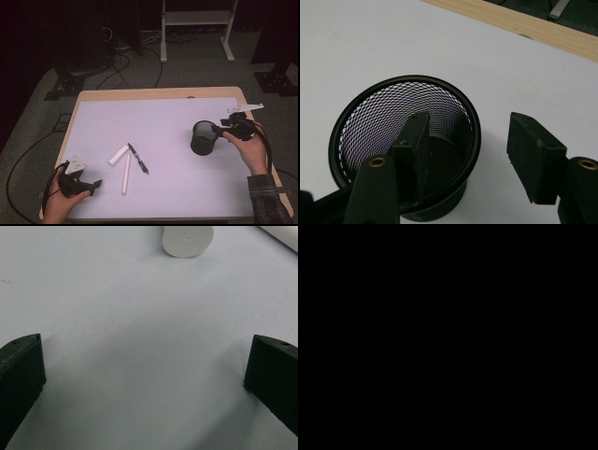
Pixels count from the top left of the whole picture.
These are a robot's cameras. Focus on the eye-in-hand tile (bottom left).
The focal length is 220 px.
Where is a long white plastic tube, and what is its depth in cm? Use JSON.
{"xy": [295, 241], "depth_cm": 12.5}
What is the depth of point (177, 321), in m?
0.110
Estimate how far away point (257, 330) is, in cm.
10.7
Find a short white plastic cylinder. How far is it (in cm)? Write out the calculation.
Location: (186, 230)
Edge pixels: (163, 232), (213, 232)
Size in the image = 213 − 163 = 50 px
Real size ≈ 2.6 cm
Distance = focal length × real size / size in the image = 220 × 2.6 / 50 = 11.4 cm
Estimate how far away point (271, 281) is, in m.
0.121
